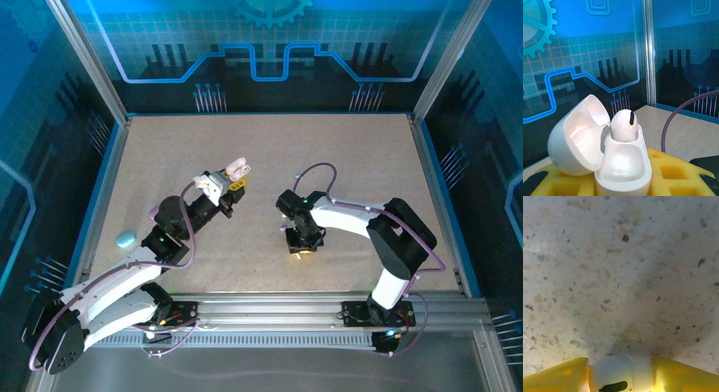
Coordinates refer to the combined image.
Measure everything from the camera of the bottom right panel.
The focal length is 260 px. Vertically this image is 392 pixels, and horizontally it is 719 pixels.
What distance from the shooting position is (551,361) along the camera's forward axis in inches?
3.95

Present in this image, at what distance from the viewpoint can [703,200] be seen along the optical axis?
6.2 centimetres

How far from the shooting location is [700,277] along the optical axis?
74 millimetres

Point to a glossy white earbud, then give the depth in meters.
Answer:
(619,376), 0.087 meters

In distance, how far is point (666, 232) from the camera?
68 millimetres

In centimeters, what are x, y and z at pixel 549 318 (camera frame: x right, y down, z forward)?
(-2.4, 0.8, 8.8)

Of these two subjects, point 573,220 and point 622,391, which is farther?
point 622,391

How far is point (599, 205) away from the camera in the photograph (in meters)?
0.065

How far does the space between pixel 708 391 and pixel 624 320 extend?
32mm

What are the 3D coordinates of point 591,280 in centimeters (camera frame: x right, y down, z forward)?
(-0.9, -0.4, 7.8)

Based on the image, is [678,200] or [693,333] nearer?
[678,200]

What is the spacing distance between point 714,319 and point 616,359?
3.5 centimetres

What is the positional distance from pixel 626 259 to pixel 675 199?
21mm

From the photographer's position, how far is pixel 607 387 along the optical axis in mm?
87

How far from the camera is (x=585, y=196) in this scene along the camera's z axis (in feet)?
0.209

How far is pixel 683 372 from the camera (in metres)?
0.079
